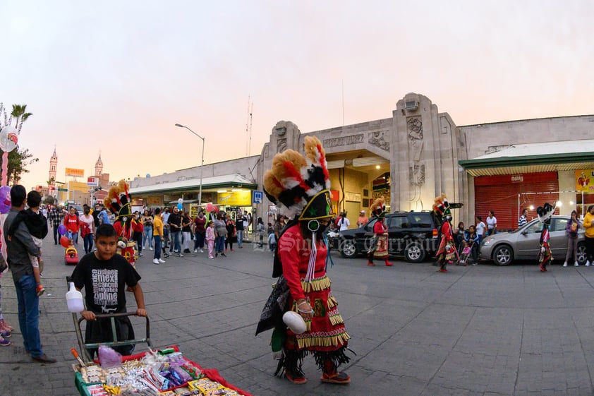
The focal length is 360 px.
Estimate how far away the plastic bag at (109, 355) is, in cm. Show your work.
Edge pixels: (97, 356), (121, 356)
True size ≈ 17.4 cm
Size in pixels = 121 − 97 = 24 px
Depth = focal length × true size / size in pixels = 360 × 17.4 / 24 = 261.0 cm
